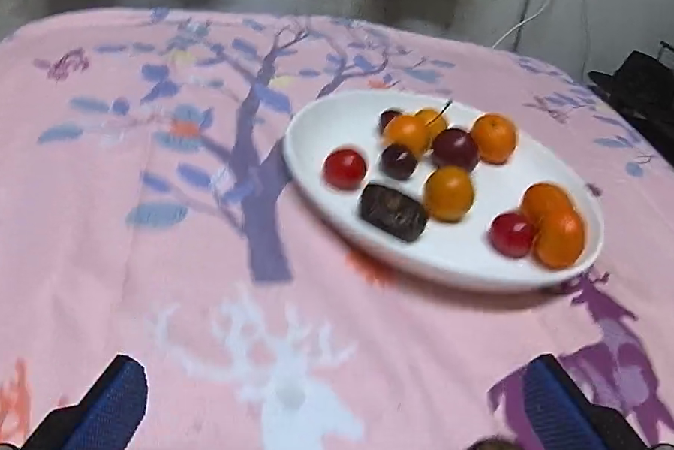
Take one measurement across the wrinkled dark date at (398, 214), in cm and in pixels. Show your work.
Real size: about 4.5 cm
Edge pixels: (361, 194), (423, 228)
Size in the image = sqrt((423 - 361)^2 + (228 - 194)^2) = 71 px
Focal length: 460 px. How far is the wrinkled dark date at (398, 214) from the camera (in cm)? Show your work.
Depth = focal length * real size / size in the image = 460 * 4.5 / 71 = 29.2 cm
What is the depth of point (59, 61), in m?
0.417
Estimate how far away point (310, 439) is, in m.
0.192
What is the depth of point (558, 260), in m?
0.286
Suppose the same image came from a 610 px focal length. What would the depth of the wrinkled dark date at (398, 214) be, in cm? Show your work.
Depth = focal length * real size / size in the image = 610 * 4.5 / 71 = 38.7 cm
